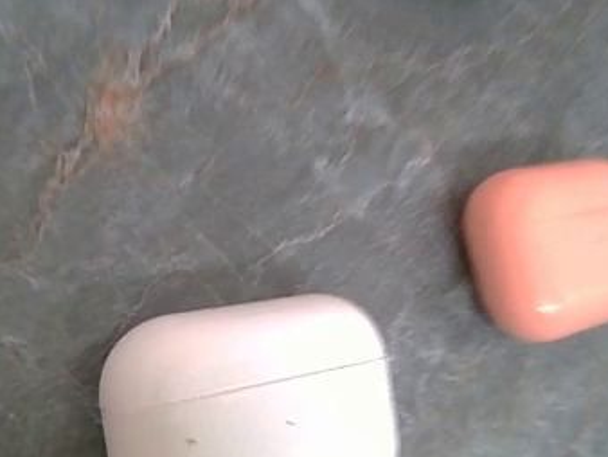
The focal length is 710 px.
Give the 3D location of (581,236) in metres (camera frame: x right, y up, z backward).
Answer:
(0.069, -0.002, -0.187)

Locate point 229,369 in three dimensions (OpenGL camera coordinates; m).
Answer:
(-0.013, -0.025, -0.124)

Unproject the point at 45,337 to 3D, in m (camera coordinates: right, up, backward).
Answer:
(-0.047, -0.020, -0.125)

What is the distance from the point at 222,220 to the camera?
152 mm

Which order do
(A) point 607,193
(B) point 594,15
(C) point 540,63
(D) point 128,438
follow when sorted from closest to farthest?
(D) point 128,438
(A) point 607,193
(C) point 540,63
(B) point 594,15

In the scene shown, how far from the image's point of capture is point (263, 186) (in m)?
0.159

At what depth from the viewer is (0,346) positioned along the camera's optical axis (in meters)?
0.120

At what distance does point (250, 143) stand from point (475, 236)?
0.206 feet

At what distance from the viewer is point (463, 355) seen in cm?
18.4

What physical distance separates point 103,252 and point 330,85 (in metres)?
0.073

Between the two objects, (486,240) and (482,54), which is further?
(482,54)

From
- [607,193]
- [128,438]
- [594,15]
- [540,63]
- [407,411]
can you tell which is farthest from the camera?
[594,15]

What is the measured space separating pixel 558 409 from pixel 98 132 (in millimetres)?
144

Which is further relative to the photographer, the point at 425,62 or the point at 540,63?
the point at 540,63

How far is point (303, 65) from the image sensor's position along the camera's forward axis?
0.173 m

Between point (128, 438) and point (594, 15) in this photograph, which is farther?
point (594, 15)

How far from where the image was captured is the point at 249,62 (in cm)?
16.4

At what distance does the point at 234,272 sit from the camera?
0.151 meters

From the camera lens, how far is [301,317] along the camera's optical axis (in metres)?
0.136

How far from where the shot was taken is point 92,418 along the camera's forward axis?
0.127 m

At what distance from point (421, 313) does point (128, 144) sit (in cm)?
8.3

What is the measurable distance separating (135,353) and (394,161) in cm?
9.1
